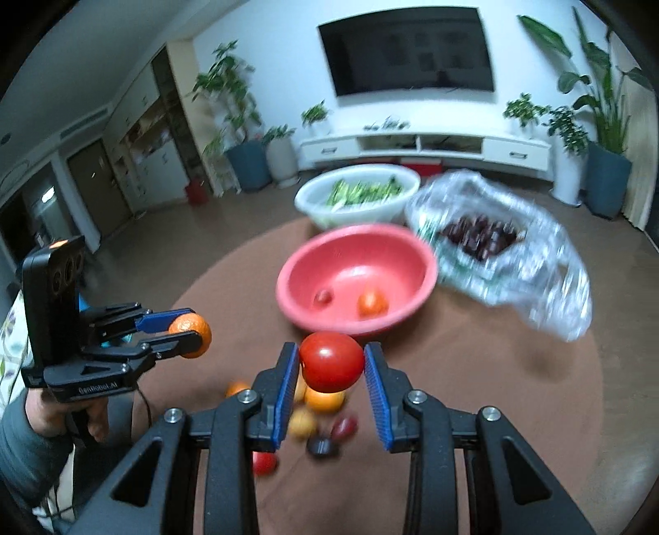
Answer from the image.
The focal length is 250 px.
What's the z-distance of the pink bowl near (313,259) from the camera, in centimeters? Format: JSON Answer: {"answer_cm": 36.2}
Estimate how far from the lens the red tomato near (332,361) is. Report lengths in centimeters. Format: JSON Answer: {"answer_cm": 11.1}
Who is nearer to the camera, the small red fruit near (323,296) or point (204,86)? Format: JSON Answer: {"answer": "small red fruit near (323,296)"}
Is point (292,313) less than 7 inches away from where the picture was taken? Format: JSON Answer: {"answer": false}
